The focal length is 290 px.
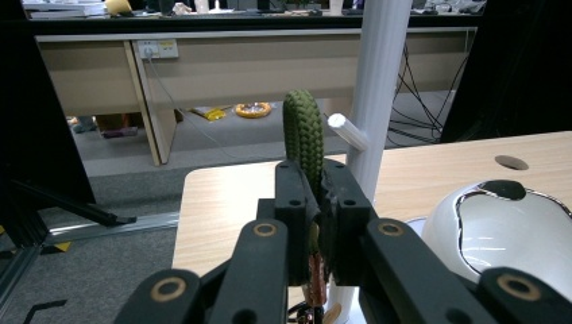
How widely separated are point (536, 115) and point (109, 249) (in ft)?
5.947

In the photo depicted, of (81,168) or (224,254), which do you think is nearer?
(224,254)

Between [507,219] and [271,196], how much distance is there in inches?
10.66

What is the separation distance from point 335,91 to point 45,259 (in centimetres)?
157.8

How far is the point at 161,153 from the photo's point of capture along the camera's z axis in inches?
64.68

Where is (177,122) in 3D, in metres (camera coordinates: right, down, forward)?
(-0.802, -0.297, 2.163)

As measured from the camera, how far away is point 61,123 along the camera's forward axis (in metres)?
1.028

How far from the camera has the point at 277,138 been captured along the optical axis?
6.641 feet

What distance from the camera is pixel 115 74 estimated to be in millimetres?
1379

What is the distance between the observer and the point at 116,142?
1.909m

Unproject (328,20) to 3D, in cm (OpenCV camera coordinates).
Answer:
(19.7, -65.6, 135.4)

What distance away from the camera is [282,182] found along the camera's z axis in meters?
0.091

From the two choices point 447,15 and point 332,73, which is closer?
point 447,15

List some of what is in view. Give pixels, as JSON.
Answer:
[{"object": "green braided cord", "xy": [302, 132]}]

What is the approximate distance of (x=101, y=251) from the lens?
112.7cm

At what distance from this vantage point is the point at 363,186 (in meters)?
0.164

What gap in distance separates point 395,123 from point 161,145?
1.541 metres
